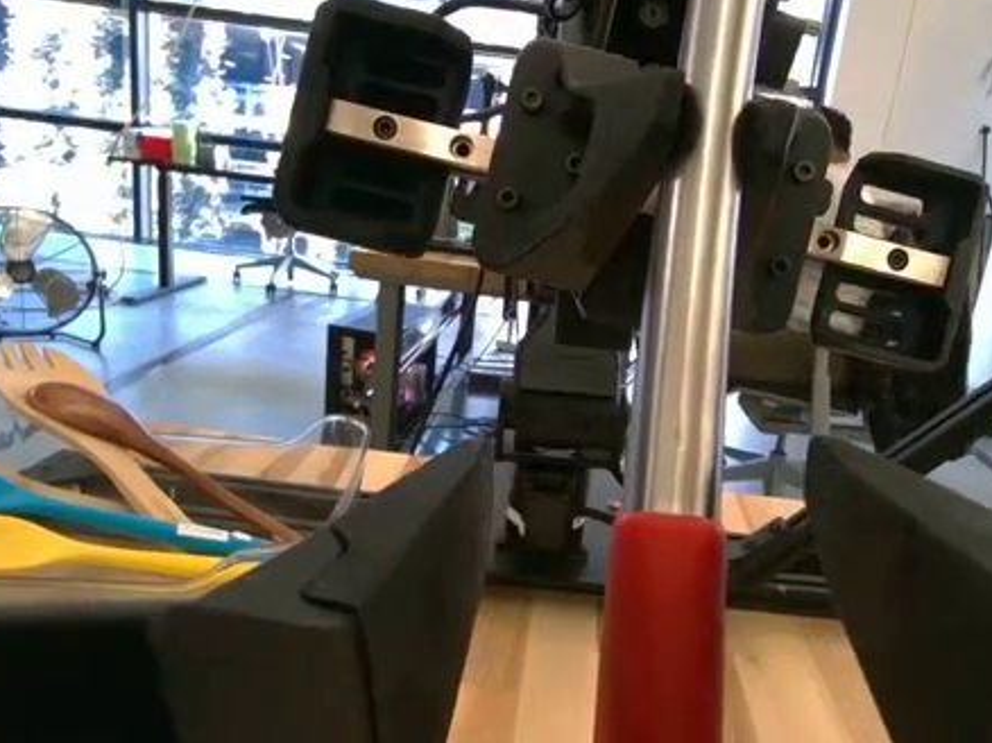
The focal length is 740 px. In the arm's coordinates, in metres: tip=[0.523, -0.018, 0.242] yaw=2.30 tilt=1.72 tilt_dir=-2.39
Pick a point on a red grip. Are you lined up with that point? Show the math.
Red grip: at (664, 630)
Going straight down, the gripper lands at: (659, 470)
Gap right in the picture ≈ 0.001 m
Gap up in the picture ≈ -0.022 m
Picture right, in the arm's axes = (cos(yaw), sin(yaw)) = (cos(2.30), sin(2.30)) = (-0.666, 0.746)
Picture up, in the arm's axes = (-sin(yaw), cos(yaw)) = (-0.746, -0.666)
Move = gap right × picture right + gap up × picture up = 0.001 × (-0.666, 0.746) + (-0.022) × (-0.746, -0.666) = (0.016, 0.015) m
Goal = tip + move = (0.523, -0.018) + (0.016, 0.015) = (0.539, -0.003) m
Distance to move = √(0.016² + 0.015²) = 0.022 m
Lined up (within 0.02 m)? 0.022 ≥ 0.02, so no
